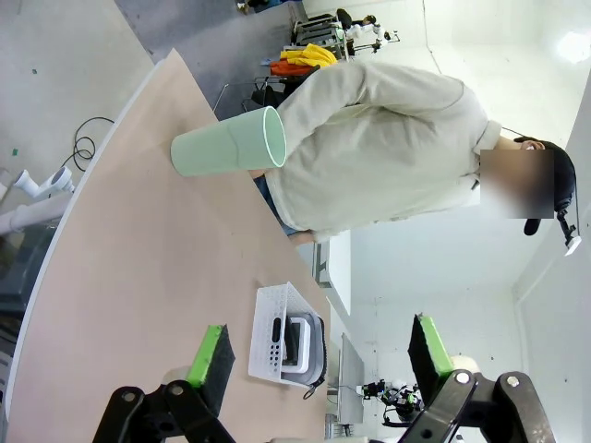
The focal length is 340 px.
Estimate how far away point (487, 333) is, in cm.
317.7
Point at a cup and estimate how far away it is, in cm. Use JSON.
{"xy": [232, 142], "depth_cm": 43.4}
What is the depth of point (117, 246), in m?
0.36
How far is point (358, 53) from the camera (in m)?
4.25
